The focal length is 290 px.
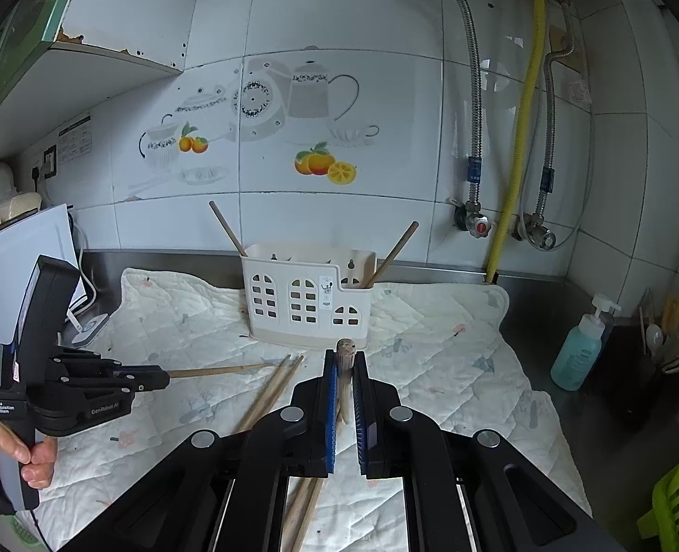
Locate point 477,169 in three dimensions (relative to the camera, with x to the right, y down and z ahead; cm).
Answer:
(21.0, -16.5, 37.9)

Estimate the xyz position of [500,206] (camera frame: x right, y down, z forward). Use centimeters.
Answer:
(28.2, -12.4, 43.5)

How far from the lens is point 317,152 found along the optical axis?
429mm

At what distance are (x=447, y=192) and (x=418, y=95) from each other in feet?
0.56

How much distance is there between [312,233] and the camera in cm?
48.4

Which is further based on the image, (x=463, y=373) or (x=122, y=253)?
(x=122, y=253)

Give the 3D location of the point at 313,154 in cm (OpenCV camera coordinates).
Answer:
(-4.1, -19.6, 43.0)

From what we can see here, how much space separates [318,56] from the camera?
36.2 cm

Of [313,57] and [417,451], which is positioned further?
[313,57]

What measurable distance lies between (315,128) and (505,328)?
1.649 ft

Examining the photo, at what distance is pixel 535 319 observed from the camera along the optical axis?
48.0cm

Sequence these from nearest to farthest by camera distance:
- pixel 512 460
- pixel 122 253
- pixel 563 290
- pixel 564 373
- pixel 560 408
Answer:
1. pixel 512 460
2. pixel 560 408
3. pixel 564 373
4. pixel 563 290
5. pixel 122 253

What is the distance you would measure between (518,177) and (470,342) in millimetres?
293

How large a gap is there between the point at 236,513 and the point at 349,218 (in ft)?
1.49

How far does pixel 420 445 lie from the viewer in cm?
6.3

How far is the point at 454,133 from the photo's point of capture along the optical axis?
1.299 feet

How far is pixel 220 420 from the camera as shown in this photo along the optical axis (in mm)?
289

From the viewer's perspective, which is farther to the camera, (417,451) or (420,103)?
(420,103)

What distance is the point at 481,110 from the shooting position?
1.112 ft

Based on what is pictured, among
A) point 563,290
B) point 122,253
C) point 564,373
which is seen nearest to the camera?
point 564,373

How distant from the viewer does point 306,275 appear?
15.16 inches

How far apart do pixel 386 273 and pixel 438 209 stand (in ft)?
0.46

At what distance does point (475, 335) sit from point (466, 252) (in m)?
0.15
